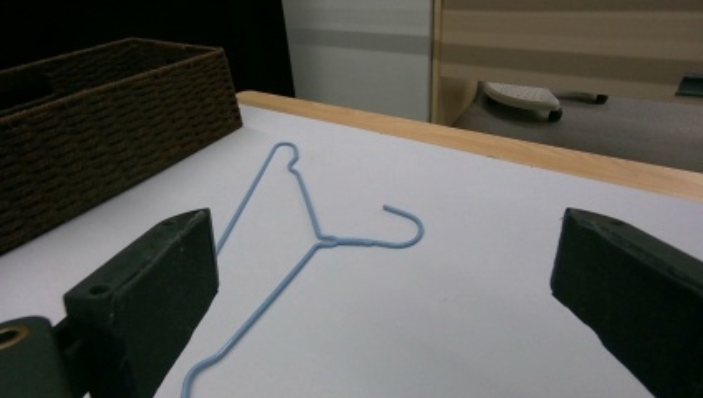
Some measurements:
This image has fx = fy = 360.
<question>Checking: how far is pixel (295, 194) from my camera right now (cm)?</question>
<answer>41.0</answer>
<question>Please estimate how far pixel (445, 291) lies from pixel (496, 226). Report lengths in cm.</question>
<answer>9.3</answer>
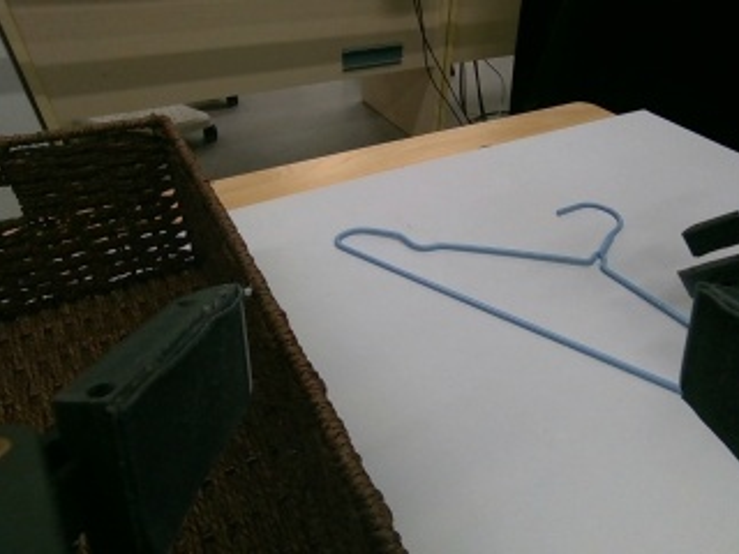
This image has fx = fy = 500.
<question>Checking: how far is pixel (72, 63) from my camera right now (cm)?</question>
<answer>123.6</answer>
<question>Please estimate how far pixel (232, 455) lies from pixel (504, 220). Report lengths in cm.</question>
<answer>30.8</answer>
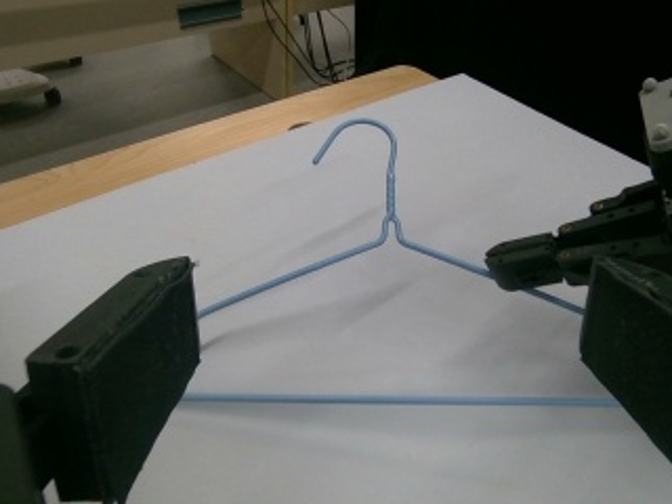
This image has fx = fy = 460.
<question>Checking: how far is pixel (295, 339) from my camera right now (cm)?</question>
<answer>30.5</answer>
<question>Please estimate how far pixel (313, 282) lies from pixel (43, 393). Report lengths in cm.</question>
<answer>28.2</answer>
